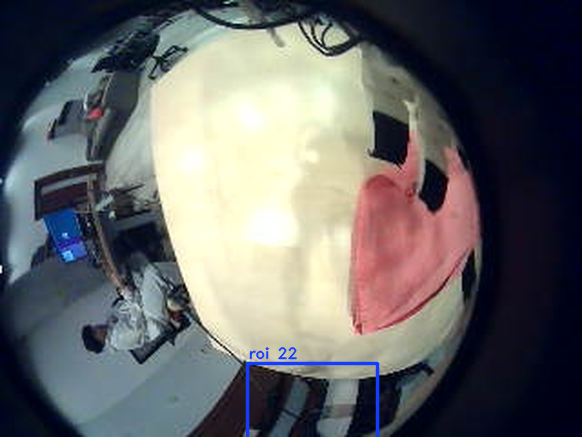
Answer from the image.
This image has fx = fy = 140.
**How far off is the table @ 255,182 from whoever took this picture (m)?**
approximately 0.152 metres

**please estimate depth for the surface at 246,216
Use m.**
approximately 0.172 metres

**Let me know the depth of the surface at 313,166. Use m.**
approximately 0.116 metres

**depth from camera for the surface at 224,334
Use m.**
approximately 0.311 metres

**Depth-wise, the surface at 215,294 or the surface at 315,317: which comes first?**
the surface at 315,317

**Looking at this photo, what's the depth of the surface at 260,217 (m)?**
approximately 0.164 metres

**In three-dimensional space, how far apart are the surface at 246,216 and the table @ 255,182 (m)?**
approximately 0.042 metres

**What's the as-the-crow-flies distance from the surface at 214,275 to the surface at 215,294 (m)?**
approximately 0.046 metres

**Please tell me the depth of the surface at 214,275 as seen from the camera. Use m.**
approximately 0.243 metres

